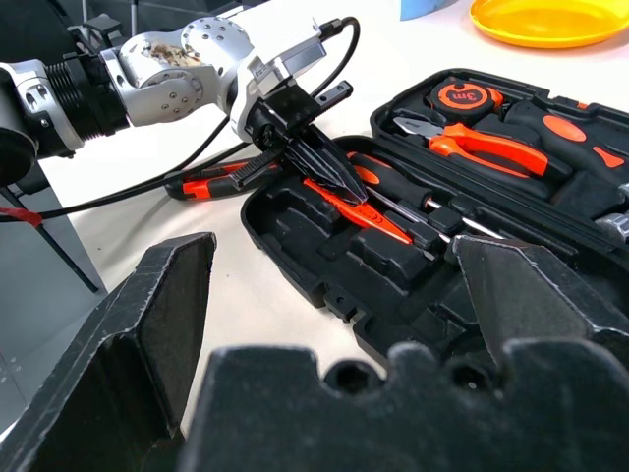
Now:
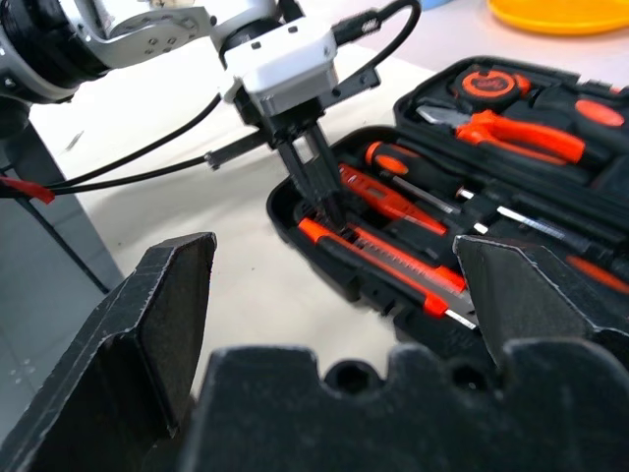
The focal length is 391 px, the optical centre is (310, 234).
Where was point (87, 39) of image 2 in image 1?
moved
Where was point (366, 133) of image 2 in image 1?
[343, 142]
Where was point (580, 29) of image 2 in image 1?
[556, 45]
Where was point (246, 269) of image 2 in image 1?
[219, 275]
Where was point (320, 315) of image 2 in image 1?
[287, 320]
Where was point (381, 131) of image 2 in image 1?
[358, 141]
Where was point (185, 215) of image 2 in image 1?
[163, 220]
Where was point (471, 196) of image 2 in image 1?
[438, 206]
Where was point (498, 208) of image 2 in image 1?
[463, 219]
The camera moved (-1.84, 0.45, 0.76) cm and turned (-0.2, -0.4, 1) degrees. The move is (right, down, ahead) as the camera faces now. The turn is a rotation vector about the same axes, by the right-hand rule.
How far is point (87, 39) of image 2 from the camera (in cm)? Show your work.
Match in image 1: it moved, so can't triangulate
Estimated depth ≈ 21.7 cm
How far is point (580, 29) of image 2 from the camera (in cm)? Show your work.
Match in image 1: (556, 45)
Lens distortion: small
Without the rotation = (556, 45) rotated by (0.2, 0.4, -1) degrees = (557, 38)
Shift in x = 557 − 580 = -23 px
Pixels from centre = 557 − 310 = 247 px
Depth = (focal length × move right − pixels from centre × move ahead) ÷ shift = (391 × (-1.84) − 247 × 0.76) ÷ (-23) = (-719.44 − 187.72) ÷ (-23) = -907.16 ÷ (-23) = 39.4 cm
